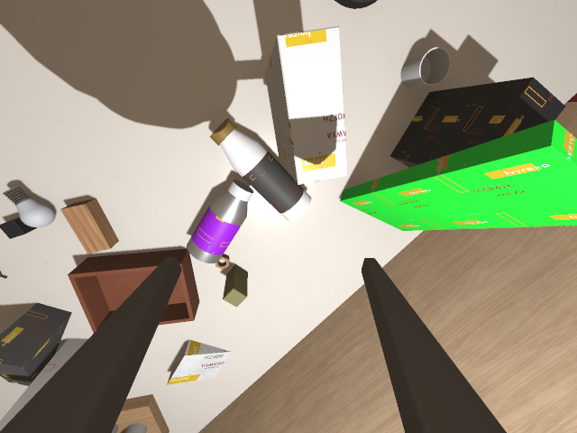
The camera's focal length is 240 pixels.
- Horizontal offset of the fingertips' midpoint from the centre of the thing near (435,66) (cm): 23.0
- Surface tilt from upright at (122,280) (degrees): 90
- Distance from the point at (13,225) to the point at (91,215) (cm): 8.9
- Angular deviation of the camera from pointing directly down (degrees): 24
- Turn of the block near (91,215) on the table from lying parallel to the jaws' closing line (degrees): 79
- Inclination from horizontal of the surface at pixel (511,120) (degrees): 0
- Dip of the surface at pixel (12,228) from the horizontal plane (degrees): 1
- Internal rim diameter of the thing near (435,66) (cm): 3.5
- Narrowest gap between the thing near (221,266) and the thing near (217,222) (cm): 0.7
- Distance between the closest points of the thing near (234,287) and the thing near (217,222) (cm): 3.1
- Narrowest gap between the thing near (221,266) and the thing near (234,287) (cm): 0.9
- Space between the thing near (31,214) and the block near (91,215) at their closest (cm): 1.6
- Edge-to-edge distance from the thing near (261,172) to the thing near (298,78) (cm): 0.4
